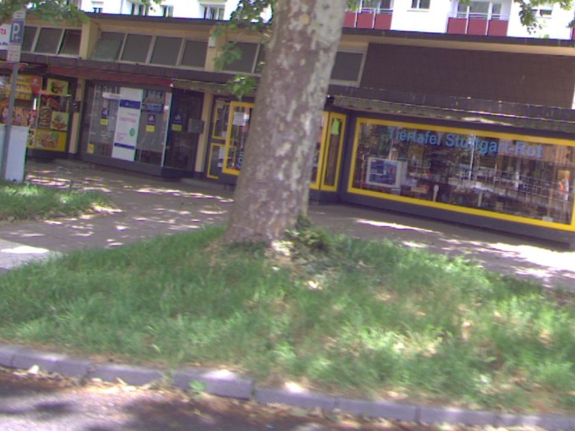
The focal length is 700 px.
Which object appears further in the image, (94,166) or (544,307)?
(94,166)

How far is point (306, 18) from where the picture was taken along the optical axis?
6847mm

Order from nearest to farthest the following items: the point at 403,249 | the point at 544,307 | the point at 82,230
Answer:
the point at 544,307, the point at 403,249, the point at 82,230

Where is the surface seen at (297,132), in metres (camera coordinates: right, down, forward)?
(0.11, -0.79, 6.97)

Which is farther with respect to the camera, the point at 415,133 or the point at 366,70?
the point at 366,70

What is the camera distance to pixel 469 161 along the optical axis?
50.0 feet

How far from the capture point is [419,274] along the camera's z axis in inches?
268

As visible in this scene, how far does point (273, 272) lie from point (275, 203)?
956 millimetres

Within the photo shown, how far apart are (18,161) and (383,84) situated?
297 inches

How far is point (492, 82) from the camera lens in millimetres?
14442

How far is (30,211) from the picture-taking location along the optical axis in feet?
33.7

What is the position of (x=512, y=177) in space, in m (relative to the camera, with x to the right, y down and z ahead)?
(5.22, -0.85, 15.78)

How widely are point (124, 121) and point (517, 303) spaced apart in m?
14.4

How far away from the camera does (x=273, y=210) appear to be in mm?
7006

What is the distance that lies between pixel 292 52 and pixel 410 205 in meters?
8.36

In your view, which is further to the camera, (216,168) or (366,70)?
(216,168)

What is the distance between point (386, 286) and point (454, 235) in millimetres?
6743

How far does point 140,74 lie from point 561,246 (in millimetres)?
10981

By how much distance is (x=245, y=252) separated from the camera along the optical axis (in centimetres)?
674

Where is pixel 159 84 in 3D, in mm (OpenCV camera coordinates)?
(-3042, -3097, 17753)

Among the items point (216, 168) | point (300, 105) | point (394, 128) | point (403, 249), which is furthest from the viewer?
point (216, 168)

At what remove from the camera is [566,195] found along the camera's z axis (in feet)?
42.0

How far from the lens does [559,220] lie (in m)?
12.8
